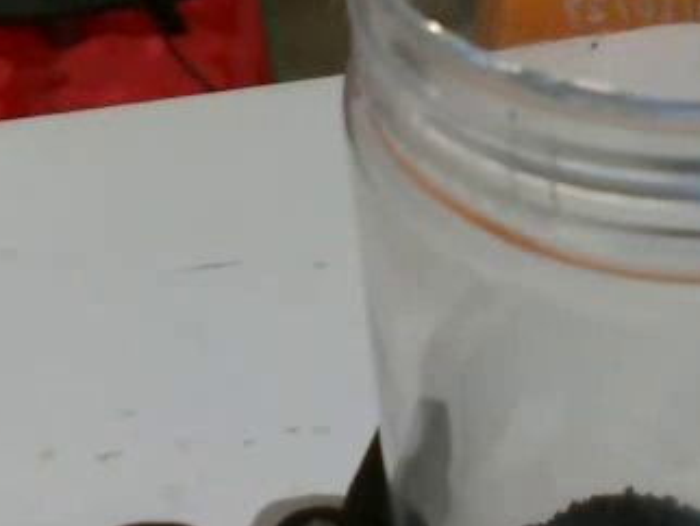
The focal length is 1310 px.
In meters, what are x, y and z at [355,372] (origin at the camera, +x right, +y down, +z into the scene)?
(0.002, 0.045, 0.533)

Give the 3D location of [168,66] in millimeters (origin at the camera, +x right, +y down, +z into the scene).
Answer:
(-121, -132, 876)

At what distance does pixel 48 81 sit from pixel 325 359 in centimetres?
43.6

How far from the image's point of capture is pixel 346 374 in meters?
0.532

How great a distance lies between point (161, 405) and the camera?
531mm

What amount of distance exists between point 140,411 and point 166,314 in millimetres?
62

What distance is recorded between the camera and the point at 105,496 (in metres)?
0.494

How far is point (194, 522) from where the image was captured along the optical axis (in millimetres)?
477

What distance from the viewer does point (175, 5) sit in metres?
0.923

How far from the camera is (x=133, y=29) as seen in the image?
0.923 metres

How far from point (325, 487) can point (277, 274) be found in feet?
0.444

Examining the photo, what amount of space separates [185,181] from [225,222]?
4.7 centimetres

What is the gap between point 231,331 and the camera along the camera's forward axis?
1.849 feet

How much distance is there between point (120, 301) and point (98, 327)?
18mm

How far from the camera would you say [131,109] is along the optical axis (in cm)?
72.9

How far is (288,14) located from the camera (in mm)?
2067

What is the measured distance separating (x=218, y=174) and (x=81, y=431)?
0.185 metres

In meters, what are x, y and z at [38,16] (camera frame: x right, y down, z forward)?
(-0.221, -0.176, 0.932)
